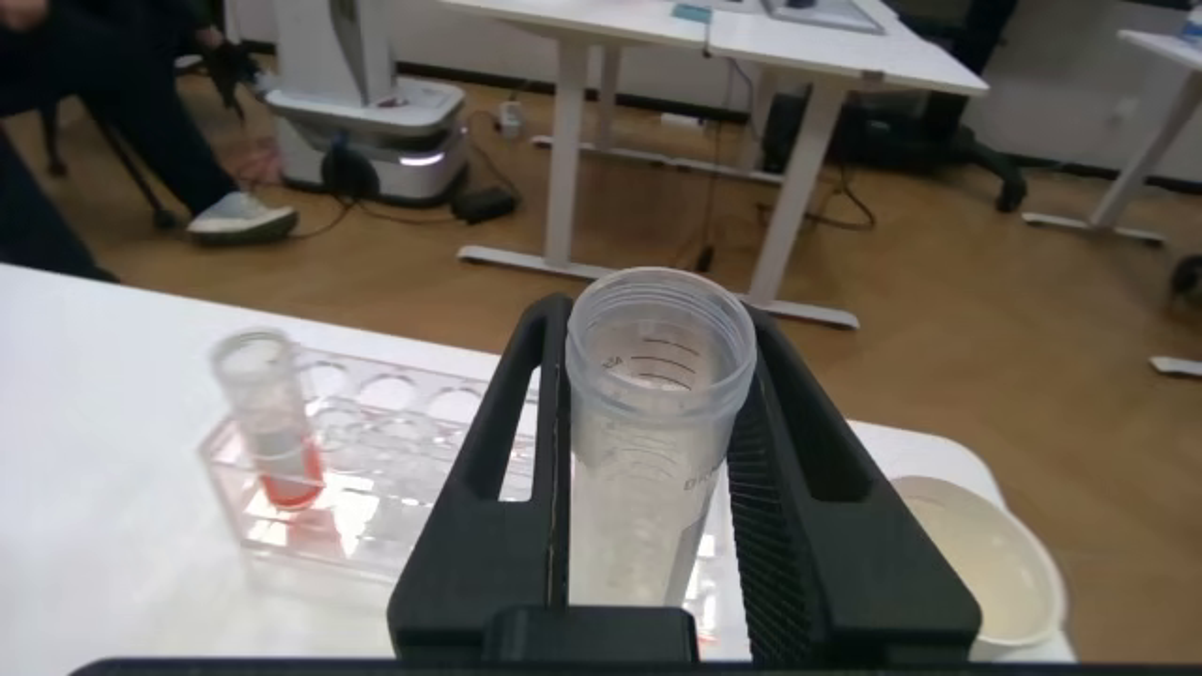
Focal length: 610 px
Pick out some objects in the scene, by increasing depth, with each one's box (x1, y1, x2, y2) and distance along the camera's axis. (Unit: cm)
1. white plastic cup: [212, 329, 323, 511], 24.6 cm
2. white desk: [0, 265, 1001, 676], 30.9 cm
3. white desk: [441, 0, 988, 329], 125.5 cm
4. white shoe: [188, 192, 299, 244], 168.6 cm
5. white desk: [1149, 357, 1202, 379], 173.0 cm
6. black office chair: [38, 101, 178, 231], 176.7 cm
7. white mobile robot base: [267, 0, 468, 207], 188.8 cm
8. black power adapter: [451, 186, 516, 225], 198.1 cm
9. black office chair: [1170, 255, 1202, 299], 217.7 cm

